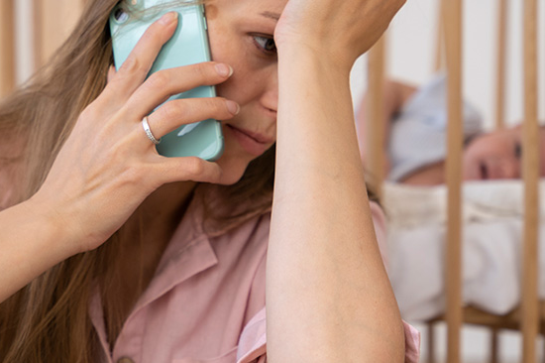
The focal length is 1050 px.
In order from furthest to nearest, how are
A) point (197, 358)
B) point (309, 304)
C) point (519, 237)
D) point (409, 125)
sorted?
point (409, 125)
point (519, 237)
point (197, 358)
point (309, 304)

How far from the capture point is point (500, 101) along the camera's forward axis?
6.53ft

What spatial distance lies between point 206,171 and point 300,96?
0.10 metres

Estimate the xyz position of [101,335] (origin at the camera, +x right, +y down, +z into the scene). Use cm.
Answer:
(-16, 15, 99)

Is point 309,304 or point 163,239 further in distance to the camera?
point 163,239

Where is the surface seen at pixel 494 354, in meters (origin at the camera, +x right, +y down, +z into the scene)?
(0.36, 0.29, 1.79)

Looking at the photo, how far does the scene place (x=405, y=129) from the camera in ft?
5.83

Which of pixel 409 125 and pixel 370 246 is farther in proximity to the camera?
pixel 409 125

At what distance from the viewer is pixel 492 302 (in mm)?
1387

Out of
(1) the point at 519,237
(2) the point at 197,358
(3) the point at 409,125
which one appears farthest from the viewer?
(3) the point at 409,125

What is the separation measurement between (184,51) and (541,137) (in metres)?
0.90

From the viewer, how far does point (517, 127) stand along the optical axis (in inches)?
70.8

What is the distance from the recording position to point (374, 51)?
4.32 feet

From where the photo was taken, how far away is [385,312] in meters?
0.85

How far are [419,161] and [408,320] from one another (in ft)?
1.28

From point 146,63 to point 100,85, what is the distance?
3.4 inches

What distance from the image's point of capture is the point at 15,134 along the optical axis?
1.03 meters

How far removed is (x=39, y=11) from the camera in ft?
4.32

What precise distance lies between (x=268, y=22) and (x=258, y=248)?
0.80ft

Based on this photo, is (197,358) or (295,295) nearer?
(295,295)

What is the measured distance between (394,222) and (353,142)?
578 mm

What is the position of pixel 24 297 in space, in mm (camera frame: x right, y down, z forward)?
(-232, 109, 968)

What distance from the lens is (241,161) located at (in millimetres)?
989
